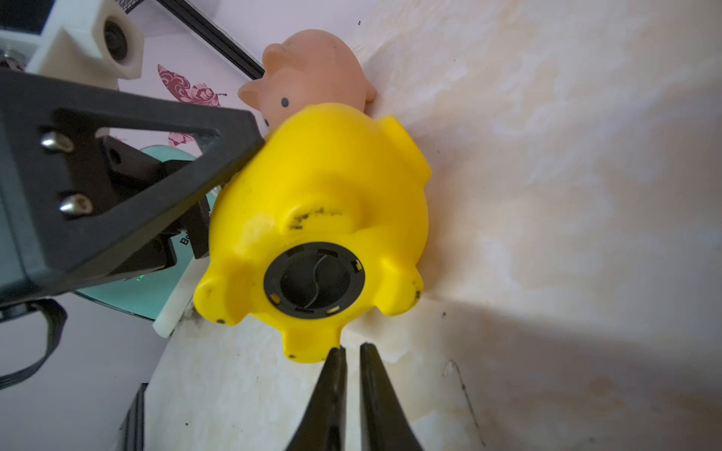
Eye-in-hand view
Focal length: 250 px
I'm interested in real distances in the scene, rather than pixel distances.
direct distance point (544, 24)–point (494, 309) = 169 mm
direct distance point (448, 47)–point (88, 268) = 275 mm
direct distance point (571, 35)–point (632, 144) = 80 mm
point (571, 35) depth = 142 mm
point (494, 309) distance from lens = 112 mm
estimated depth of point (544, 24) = 159 mm
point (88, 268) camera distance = 84 mm
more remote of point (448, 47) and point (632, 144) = point (448, 47)
